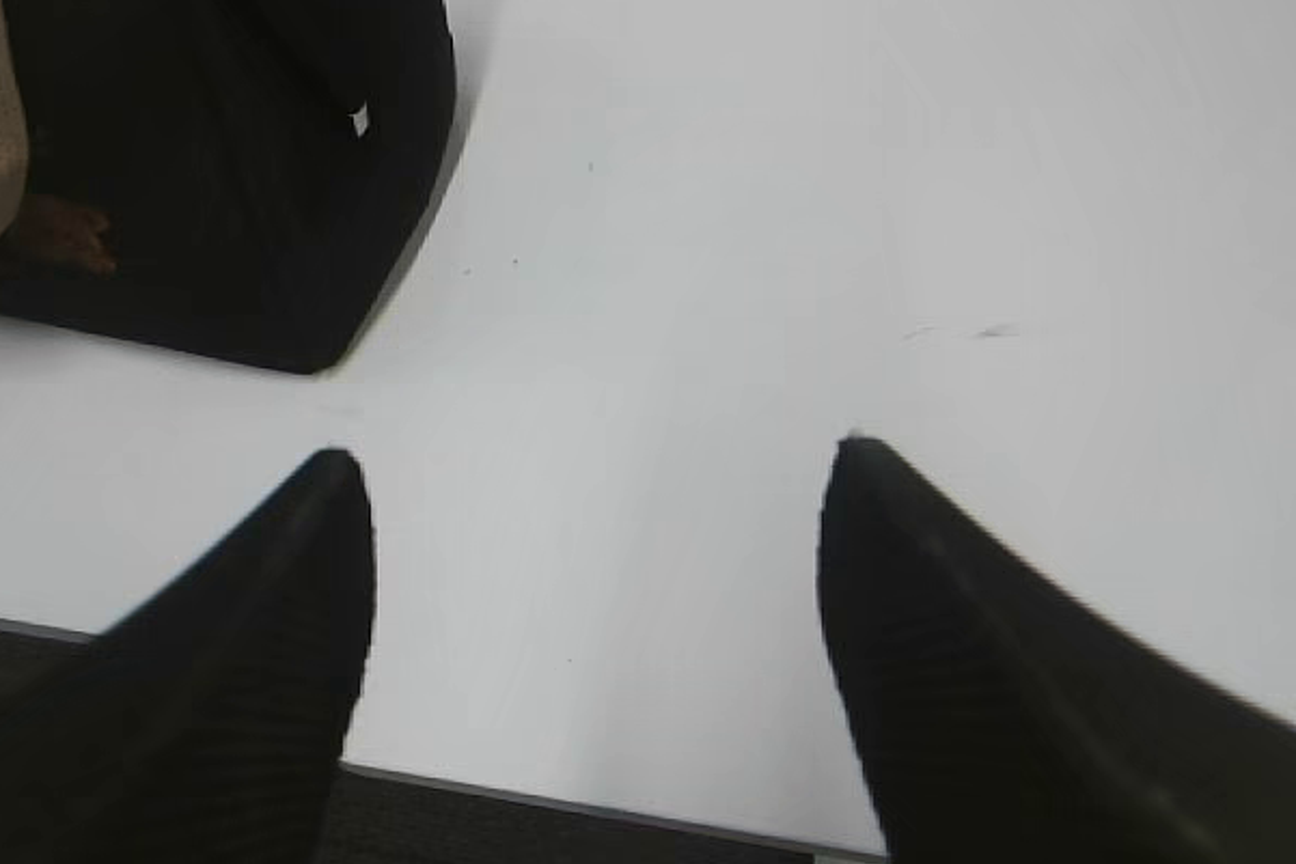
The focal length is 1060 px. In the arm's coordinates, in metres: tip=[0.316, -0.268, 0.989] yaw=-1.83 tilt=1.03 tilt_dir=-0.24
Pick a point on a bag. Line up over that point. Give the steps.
Bag: at (218, 70)
Going straight down, the gripper lands at: (618, 849)
Offset right in the picture ≈ -0.113 m
Offset up in the picture ≈ 0.193 m
Picture right, in the arm's axes = (cos(yaw), sin(yaw)) = (cos(-1.83), sin(-1.83)) = (-0.256, -0.967)
Picture up, in the arm's axes = (-sin(yaw), cos(yaw)) = (0.967, -0.256)
Move = offset right × picture right + offset up × picture up = -0.113 × (-0.256, -0.967) + 0.193 × (0.967, -0.256) = (0.216, 0.060) m
Target = tip + move = (0.316, -0.268) + (0.216, 0.060) = (0.532, -0.208) m
Distance to move = √(0.216² + 0.060²) = 0.224 m
Lined up before the move (within 0.02 m)? 0.224 ≥ 0.02, so no
